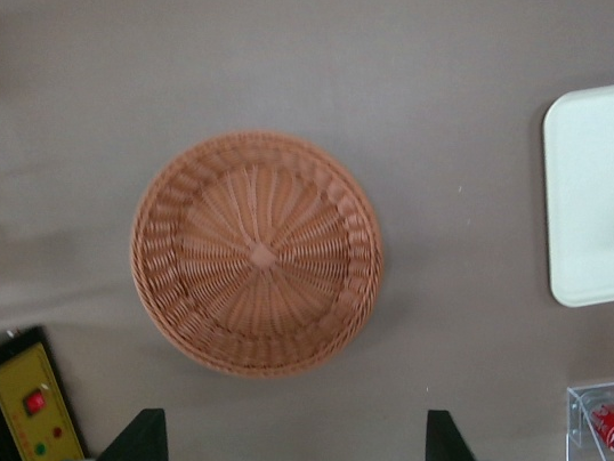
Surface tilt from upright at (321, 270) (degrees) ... 89
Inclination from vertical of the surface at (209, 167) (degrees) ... 37
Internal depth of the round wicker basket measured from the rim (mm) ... 41
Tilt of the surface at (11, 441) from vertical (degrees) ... 8
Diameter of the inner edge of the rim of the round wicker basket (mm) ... 274
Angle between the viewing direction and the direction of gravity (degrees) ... 8
